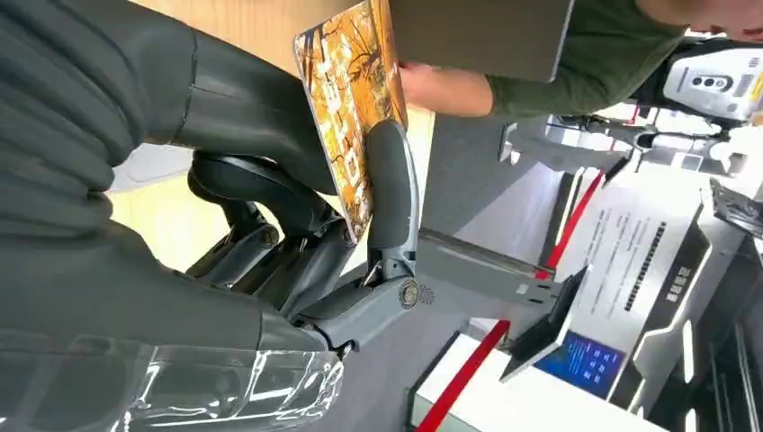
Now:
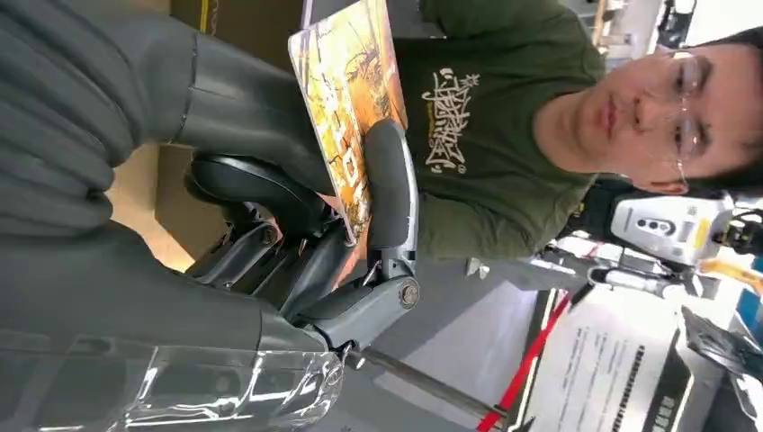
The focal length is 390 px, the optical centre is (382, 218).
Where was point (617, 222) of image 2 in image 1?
[671, 84]
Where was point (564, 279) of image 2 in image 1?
[598, 157]
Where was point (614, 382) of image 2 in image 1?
[633, 258]
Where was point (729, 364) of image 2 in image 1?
[752, 228]
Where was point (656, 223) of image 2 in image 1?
[712, 80]
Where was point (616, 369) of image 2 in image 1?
[636, 246]
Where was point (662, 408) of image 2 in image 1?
[678, 277]
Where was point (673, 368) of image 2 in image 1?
[692, 241]
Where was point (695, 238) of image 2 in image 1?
[752, 92]
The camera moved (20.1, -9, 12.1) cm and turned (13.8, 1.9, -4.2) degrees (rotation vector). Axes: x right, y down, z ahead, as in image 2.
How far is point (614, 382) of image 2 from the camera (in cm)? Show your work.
In image 1: (633, 258)
Lens distortion: small
Without the rotation = (633, 258) rotated by (-13.8, -1.9, 4.2) degrees = (622, 374)
Parallax in x = 622 - 614 = 8 px, too small to triangulate
Estimated depth ≈ 567.3 cm
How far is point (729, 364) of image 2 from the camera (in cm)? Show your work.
In image 1: (752, 228)
Lens distortion: small
Without the rotation = (752, 228) rotated by (-13.8, -1.9, 4.2) degrees = (738, 350)
Parallax in y = 350 - 364 = -14 px
Pixels from centre = 350 - 218 = 132 px
Depth = (focal length · move down - pixels from centre · move ahead) / parallax = (390 · (-9) - 132 · 12.1) / (-14) = (-3510 - 1597.2) / (-14) = -5107.2 / (-14) = 364.8 cm
